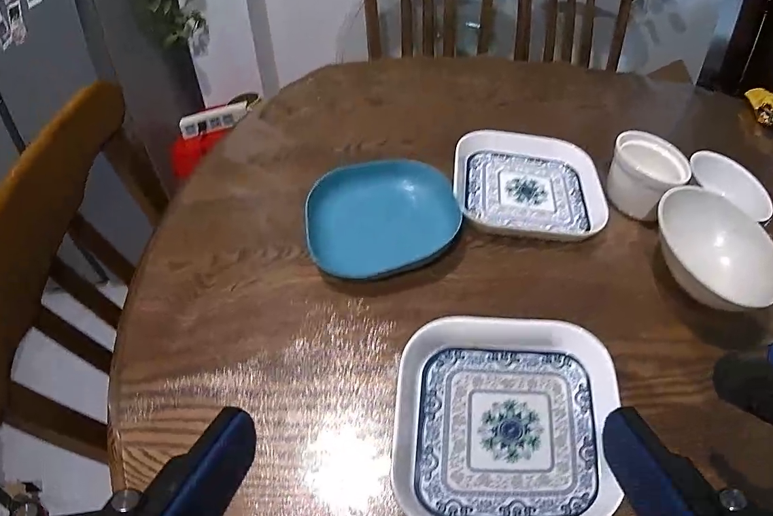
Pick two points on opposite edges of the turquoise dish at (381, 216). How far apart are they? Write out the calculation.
Real span: about 13.3 cm
Opposite edges: (306, 233), (458, 203)
Span in pixels = sqrt((458 - 306)^2 + (233 - 203)^2) = 155 px
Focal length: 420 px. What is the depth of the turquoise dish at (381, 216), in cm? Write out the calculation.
Depth = focal length * real span / span in pixels = 420 * 13.3 / 155 = 36.0 cm
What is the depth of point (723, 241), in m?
0.34
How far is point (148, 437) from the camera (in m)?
0.24
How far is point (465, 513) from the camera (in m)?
0.23
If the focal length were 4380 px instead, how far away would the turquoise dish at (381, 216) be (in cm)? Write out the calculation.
Depth = focal length * real span / span in pixels = 4380 * 13.3 / 155 = 375.8 cm
